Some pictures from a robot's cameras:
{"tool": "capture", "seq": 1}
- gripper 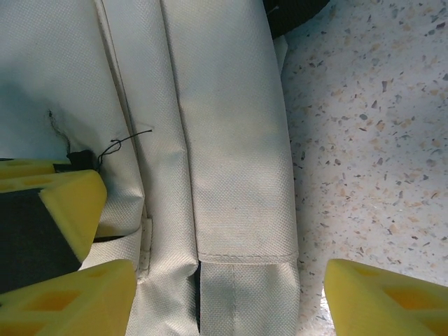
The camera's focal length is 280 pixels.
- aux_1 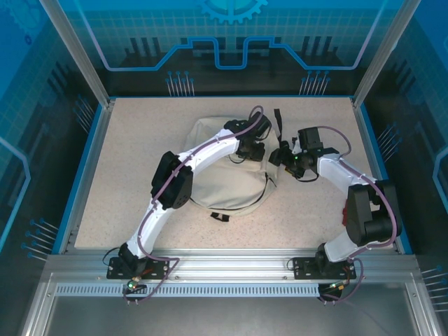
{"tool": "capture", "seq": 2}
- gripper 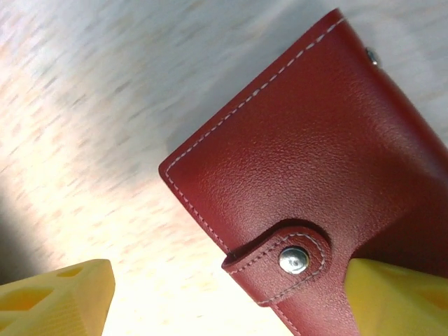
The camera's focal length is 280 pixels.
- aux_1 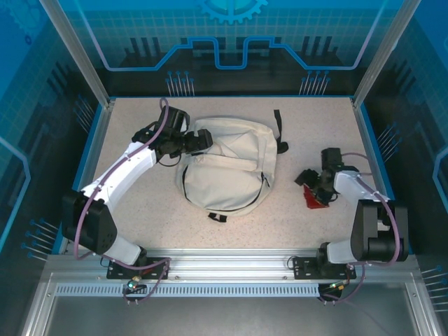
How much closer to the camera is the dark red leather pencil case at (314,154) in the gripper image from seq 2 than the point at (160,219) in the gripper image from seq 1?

0.05 meters

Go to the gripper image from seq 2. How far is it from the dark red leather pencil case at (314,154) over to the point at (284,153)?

0.01 meters

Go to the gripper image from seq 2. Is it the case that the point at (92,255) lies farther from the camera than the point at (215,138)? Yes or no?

yes

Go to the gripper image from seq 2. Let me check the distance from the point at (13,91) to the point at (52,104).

0.02 meters

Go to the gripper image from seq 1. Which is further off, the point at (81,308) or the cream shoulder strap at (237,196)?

the cream shoulder strap at (237,196)

